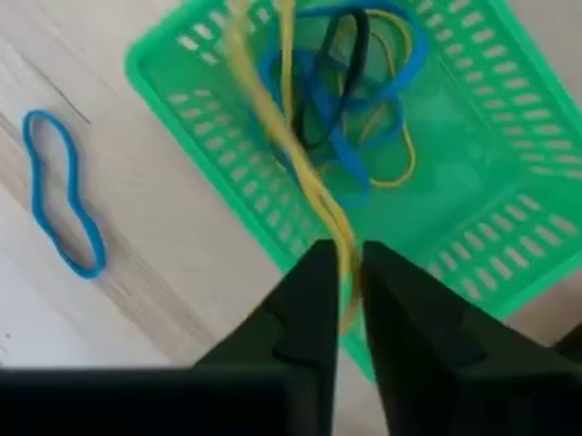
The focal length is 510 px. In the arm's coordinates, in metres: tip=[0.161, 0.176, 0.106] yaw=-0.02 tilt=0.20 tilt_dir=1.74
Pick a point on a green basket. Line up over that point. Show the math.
Green basket: pixel (512, 204)
Going straight down, the gripper lands at: (341, 177)
Error right in the image ≈ 0.075 m
Error up in the image ≈ -0.010 m
Image right, in the arm's axes = (cos(yaw), sin(yaw)) = (cos(-0.02), sin(-0.02)) = (1.000, -0.020)
Image up, in the arm's axes = (-sin(yaw), cos(yaw)) = (0.020, 1.000)
Move = error right * image right + error up * image up = 0.075 * (1.000, -0.020) + (-0.010) * (0.020, 1.000) = (0.075, -0.011) m
Goal = tip + move = (0.161, 0.176) + (0.075, -0.011) = (0.236, 0.165) m
Distance to move = sqrt(0.075^2 + (-0.011)^2) = 0.076 m
Lined up already (within 0.02 m)? 0.076 >= 0.02, so no
